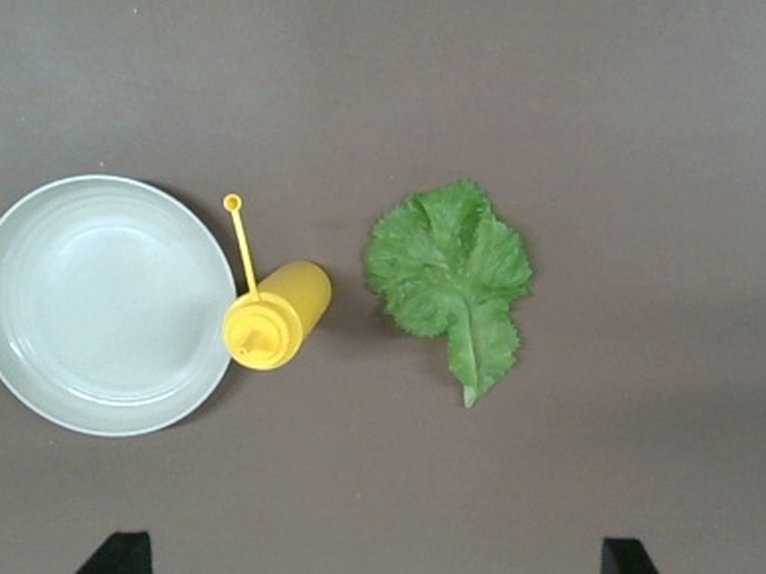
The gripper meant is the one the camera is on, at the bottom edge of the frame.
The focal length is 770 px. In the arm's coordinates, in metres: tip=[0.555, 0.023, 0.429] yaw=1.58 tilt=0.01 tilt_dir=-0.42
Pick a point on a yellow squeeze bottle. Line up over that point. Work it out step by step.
Yellow squeeze bottle: pixel (268, 323)
Going straight down, the gripper lands at: (417, 287)
Error right in the image ~ -0.082 m
Error up in the image ~ -0.001 m
Image right, in the arm's axes = (cos(yaw), sin(yaw)) = (cos(1.58), sin(1.58)) = (-0.009, 1.000)
Image up, in the arm's axes = (-sin(yaw), cos(yaw)) = (-1.000, -0.009)
Move = error right * image right + error up * image up = -0.082 * (-0.009, 1.000) + (-0.001) * (-1.000, -0.009) = (0.002, -0.082) m
Target = tip + move = (0.555, 0.023) + (0.002, -0.082) = (0.557, -0.059) m
Distance to move = sqrt(0.002**2 + (-0.082)**2) = 0.082 m
Lined up to begin with (within 0.02 m)? 0.082 >= 0.02, so no
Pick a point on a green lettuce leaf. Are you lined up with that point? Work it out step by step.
Green lettuce leaf: pixel (450, 268)
Going straight down, the gripper lands at: (417, 287)
Error right in the image ~ 0.025 m
Error up in the image ~ 0.015 m
Image right, in the arm's axes = (cos(yaw), sin(yaw)) = (cos(1.58), sin(1.58)) = (-0.009, 1.000)
Image up, in the arm's axes = (-sin(yaw), cos(yaw)) = (-1.000, -0.009)
Move = error right * image right + error up * image up = 0.025 * (-0.009, 1.000) + 0.015 * (-1.000, -0.009) = (-0.015, 0.025) m
Target = tip + move = (0.555, 0.023) + (-0.015, 0.025) = (0.540, 0.048) m
Distance to move = sqrt((-0.015)**2 + 0.025**2) = 0.029 m
Lined up (within 0.02 m)? 0.029 >= 0.02, so no
